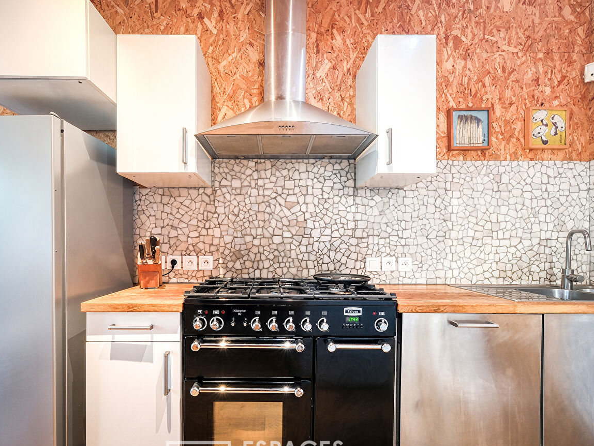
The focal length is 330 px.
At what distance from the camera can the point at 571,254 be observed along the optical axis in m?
2.52

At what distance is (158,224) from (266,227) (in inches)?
31.1

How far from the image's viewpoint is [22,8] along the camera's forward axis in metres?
1.60

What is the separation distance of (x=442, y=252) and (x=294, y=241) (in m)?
1.07

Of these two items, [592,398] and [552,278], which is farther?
[552,278]

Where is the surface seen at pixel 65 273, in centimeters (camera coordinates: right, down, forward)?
(-114, 25, 153)

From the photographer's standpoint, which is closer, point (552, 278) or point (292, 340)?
point (292, 340)

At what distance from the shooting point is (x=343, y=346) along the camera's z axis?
1.64m

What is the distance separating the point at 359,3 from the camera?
2.47m

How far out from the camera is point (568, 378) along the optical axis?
1.77 meters

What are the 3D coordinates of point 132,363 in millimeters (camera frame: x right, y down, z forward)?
(-806, 688, 1540)

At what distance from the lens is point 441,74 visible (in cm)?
251

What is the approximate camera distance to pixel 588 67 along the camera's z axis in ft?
8.31

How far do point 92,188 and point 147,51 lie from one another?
2.81 feet

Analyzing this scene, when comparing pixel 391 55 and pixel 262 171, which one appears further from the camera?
pixel 262 171

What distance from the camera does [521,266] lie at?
8.28ft

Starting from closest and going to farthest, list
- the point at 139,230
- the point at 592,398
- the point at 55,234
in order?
the point at 55,234 → the point at 592,398 → the point at 139,230

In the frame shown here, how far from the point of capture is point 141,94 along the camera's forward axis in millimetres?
1877

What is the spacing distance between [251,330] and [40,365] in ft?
3.29

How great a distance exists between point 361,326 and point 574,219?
6.34ft

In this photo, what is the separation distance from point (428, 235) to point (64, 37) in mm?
2527

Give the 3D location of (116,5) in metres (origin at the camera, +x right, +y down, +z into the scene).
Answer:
(-1.30, -1.55, 2.30)

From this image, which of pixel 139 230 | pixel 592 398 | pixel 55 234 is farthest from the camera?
pixel 139 230
